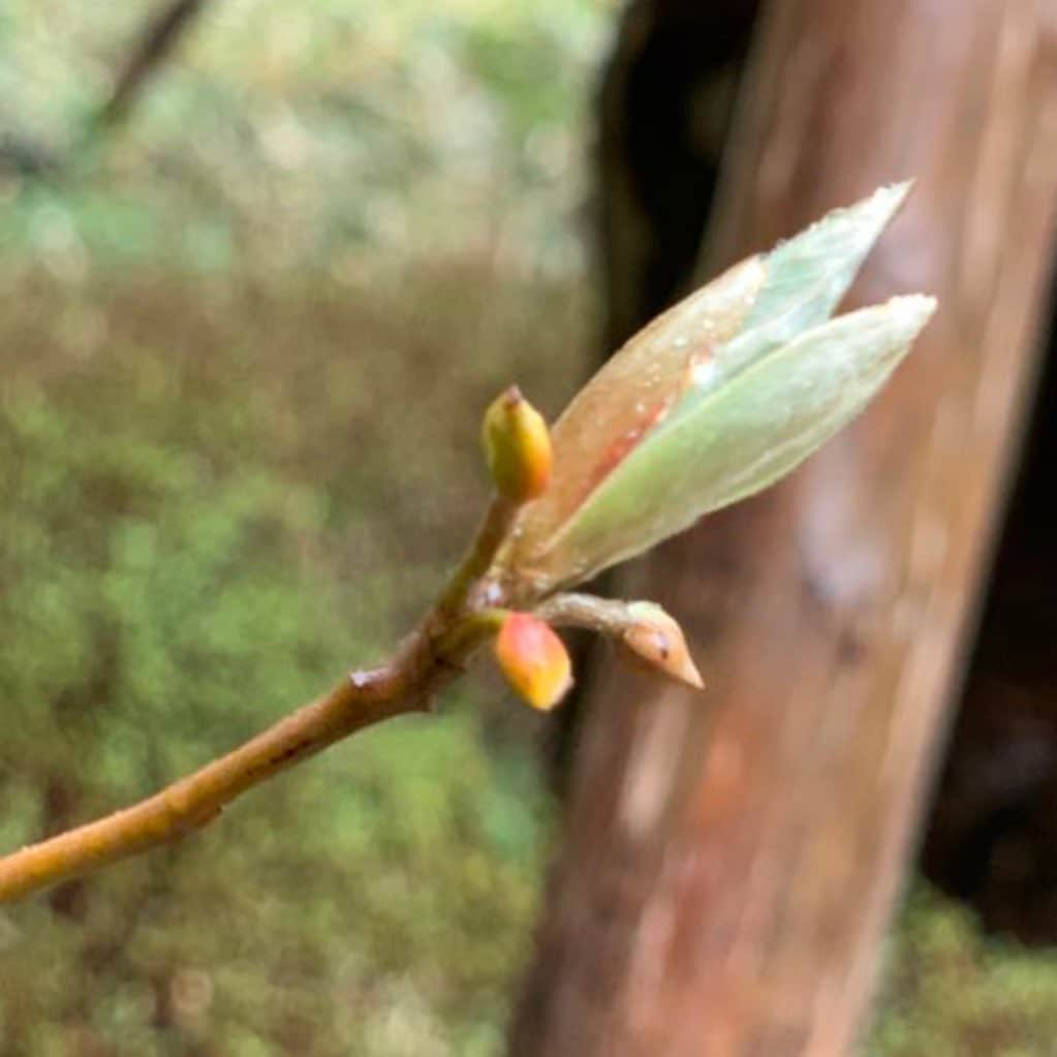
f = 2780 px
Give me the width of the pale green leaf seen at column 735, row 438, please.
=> About 0.6 centimetres
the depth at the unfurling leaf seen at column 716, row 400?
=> About 15.1 centimetres
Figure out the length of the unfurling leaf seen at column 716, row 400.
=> About 3.0 centimetres
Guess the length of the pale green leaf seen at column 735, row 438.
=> About 2.6 centimetres
